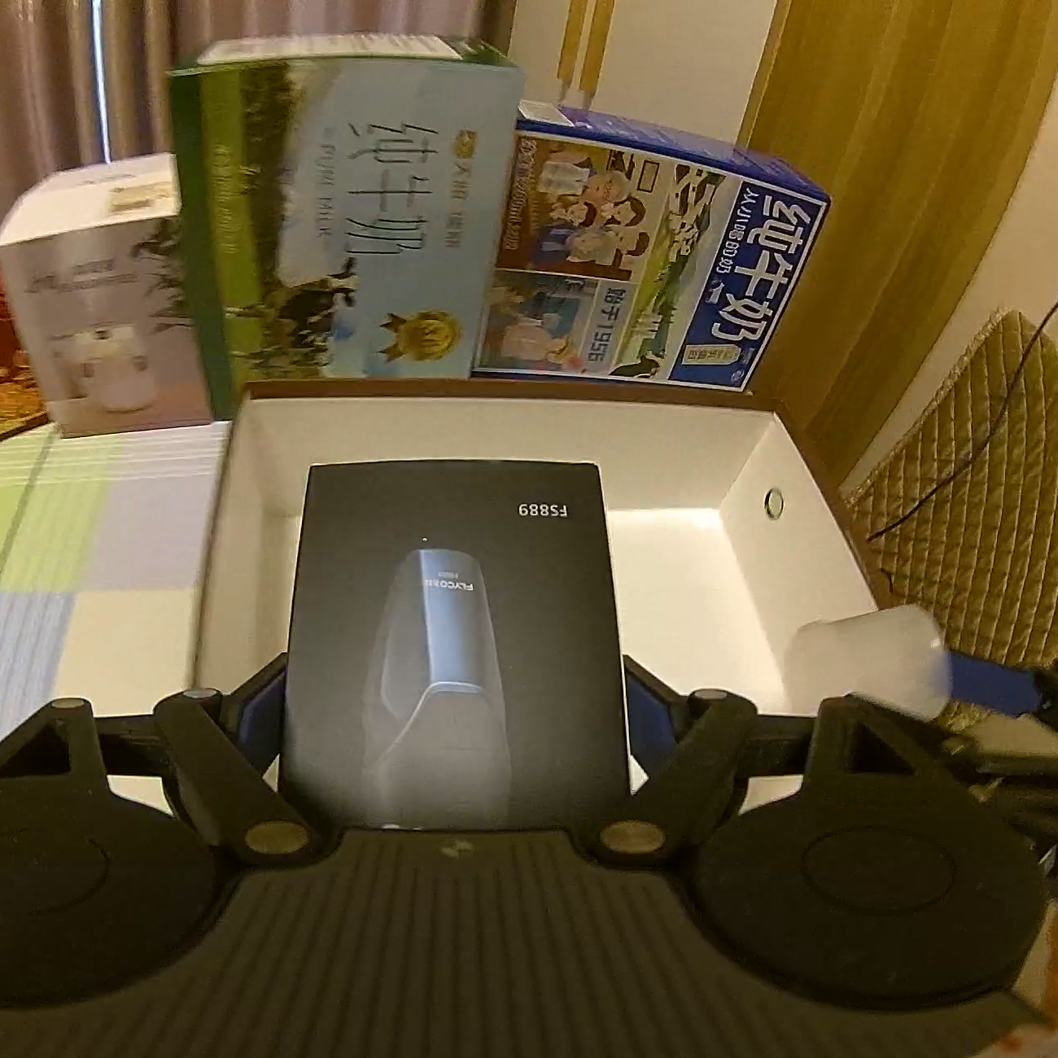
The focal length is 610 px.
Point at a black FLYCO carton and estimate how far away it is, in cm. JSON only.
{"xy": [455, 684], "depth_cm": 12.4}
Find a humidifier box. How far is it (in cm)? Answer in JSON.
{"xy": [89, 247], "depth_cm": 30.4}
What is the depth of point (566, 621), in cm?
13.5
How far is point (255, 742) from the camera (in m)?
0.110
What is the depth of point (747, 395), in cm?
36.0
